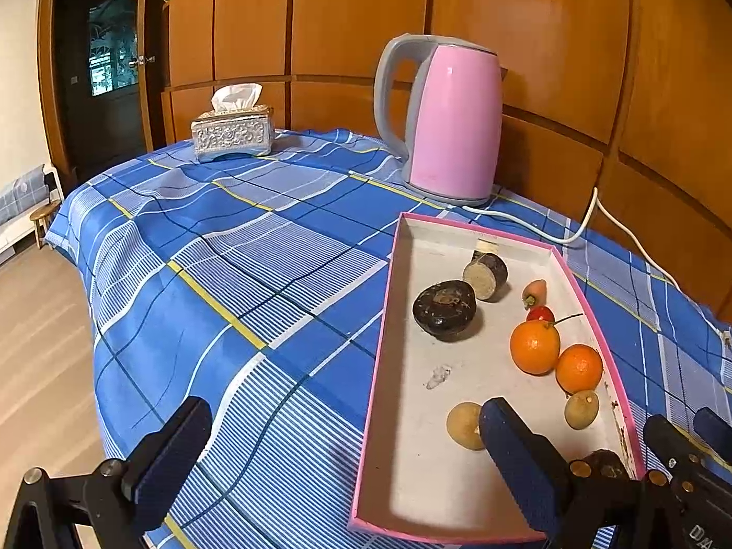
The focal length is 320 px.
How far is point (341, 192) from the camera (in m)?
0.441
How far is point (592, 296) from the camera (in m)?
0.299
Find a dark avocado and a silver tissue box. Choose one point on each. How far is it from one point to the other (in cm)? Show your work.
Dark avocado: pixel (444, 308), depth ≈ 22.3 cm
Silver tissue box: pixel (233, 133), depth ≈ 55.9 cm
Gap across the image ≈ 45.7 cm
Depth gap = 55.9 - 22.3 = 33.6 cm
Straight-line distance = √(gap across the image² + depth gap²) = √(45.7² + 33.6²) = 56.7 cm
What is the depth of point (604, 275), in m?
0.335
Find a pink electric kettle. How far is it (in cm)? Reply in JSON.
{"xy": [447, 123], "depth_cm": 36.1}
